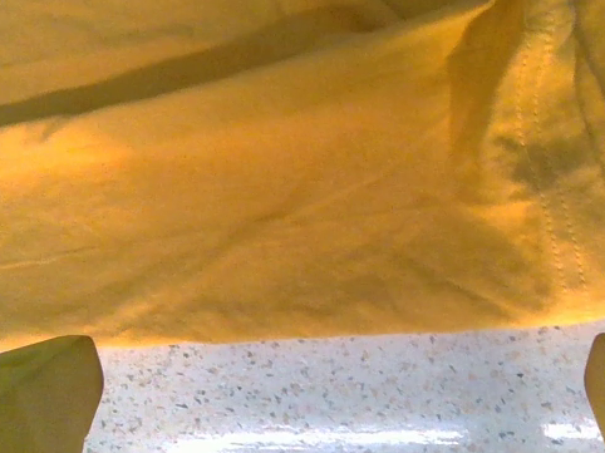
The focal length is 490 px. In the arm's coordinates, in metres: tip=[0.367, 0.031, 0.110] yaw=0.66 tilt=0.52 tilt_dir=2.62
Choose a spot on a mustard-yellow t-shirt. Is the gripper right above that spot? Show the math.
Mustard-yellow t-shirt: at (308, 187)
Spot straight below the gripper: (394, 274)
Offset right in the picture ≈ -0.033 m
Offset up in the picture ≈ 0.034 m
Picture right, in the arm's axes = (cos(yaw), sin(yaw)) = (cos(0.66), sin(0.66)) = (0.790, 0.613)
Picture up, in the arm's axes = (-sin(yaw), cos(yaw)) = (-0.613, 0.790)
Move = offset right × picture right + offset up × picture up = -0.033 × (0.790, 0.613) + 0.034 × (-0.613, 0.790) = (-0.047, 0.007) m
Goal = tip + move = (0.367, 0.031) + (-0.047, 0.007) = (0.320, 0.038) m
Length of the move = √((-0.047)² + 0.007²) = 0.048 m
Lined up (within 0.02 m)? 0.048 ≥ 0.02, so no
